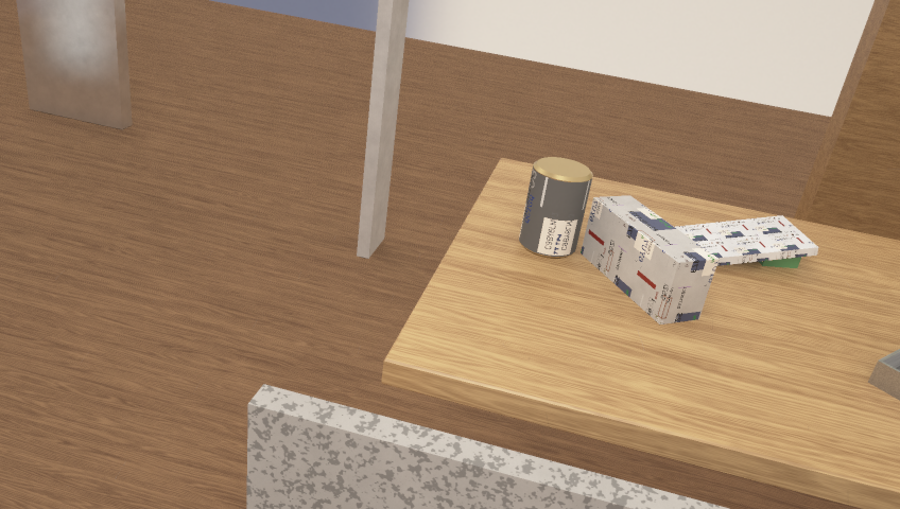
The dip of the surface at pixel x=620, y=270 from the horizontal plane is 90 deg.
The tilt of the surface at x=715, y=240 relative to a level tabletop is 11 deg.
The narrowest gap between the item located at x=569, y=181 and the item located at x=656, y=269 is 7mm.
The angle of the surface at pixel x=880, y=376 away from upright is 0 deg.
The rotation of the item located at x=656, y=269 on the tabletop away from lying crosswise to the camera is 67 deg.
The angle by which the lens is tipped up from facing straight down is 63 deg.
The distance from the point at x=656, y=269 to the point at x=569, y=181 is 148mm.
